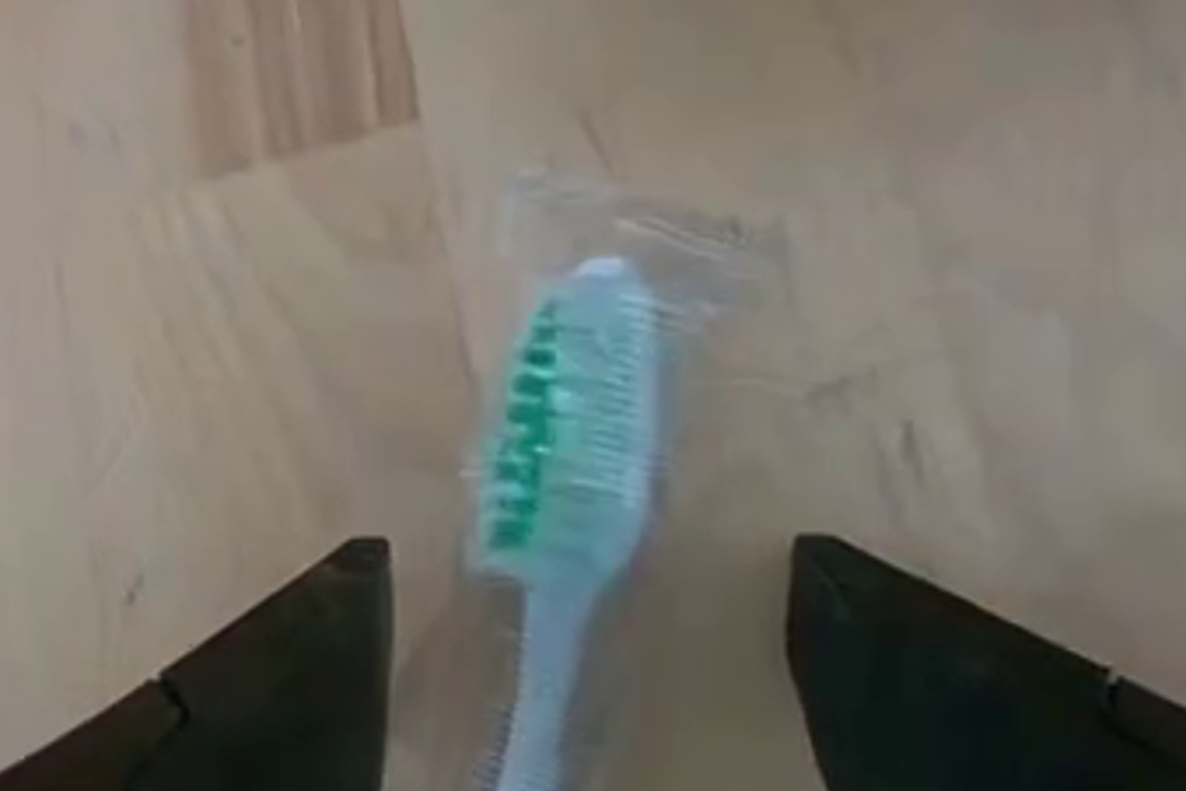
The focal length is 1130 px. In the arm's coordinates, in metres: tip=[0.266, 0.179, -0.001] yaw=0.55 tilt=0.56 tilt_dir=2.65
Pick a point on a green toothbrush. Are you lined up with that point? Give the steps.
Green toothbrush: pixel (544, 509)
Where the gripper would land: (588, 577)
Offset right in the picture ~ -0.004 m
Offset up in the picture ~ 0.006 m
Picture right, in the arm's axes = (cos(yaw), sin(yaw)) = (cos(0.55), sin(0.55)) = (0.853, 0.523)
Picture up, in the arm's axes = (-sin(yaw), cos(yaw)) = (-0.523, 0.853)
Move = offset right * picture right + offset up * picture up = -0.004 * (0.853, 0.523) + 0.006 * (-0.523, 0.853) = (-0.007, 0.003) m
New position = tip + move = (0.266, 0.179) + (-0.007, 0.003) = (0.259, 0.182) m
Length of the move = sqrt((-0.007)**2 + 0.003**2) = 0.008 m
Lined up (within 0.02 m)? 0.008 < 0.02, so yes
